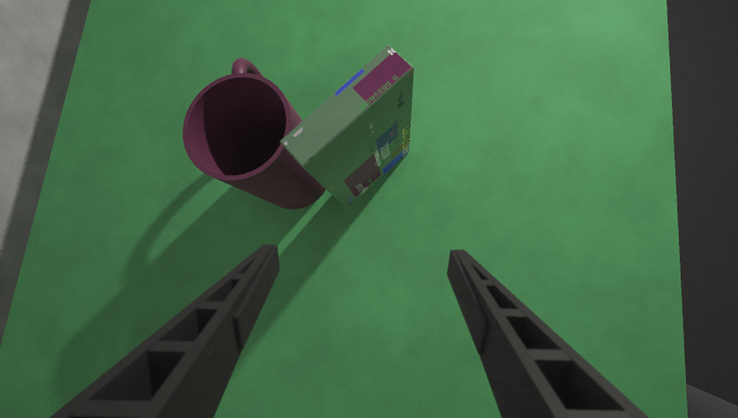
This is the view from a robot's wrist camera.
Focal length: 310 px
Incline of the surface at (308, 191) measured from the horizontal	90°
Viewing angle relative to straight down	11°
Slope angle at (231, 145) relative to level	90°
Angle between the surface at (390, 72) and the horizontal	0°
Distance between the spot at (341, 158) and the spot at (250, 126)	11.0 cm
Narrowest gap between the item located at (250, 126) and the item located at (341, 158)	0.8 cm
